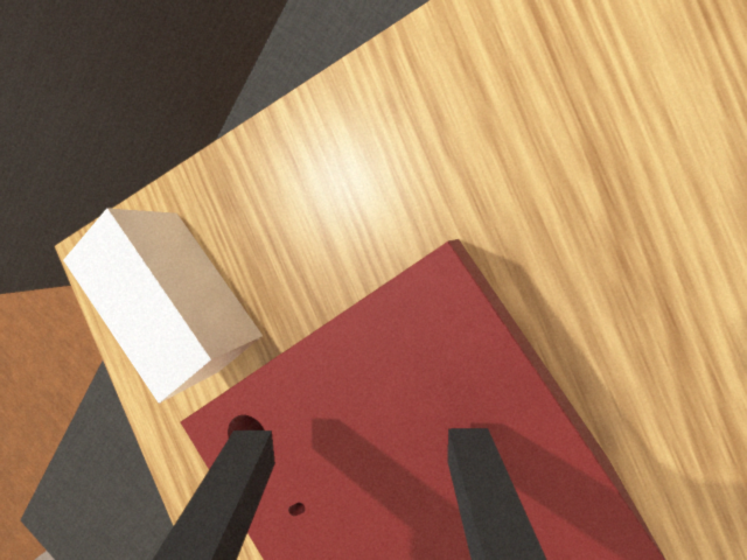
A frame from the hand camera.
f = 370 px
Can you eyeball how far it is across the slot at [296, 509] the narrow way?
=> Around 0.5 centimeters.
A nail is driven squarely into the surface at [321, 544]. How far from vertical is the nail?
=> Around 0°.
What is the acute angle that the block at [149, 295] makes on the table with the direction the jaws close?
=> Around 53°.
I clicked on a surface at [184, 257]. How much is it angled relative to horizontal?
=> Around 90°.
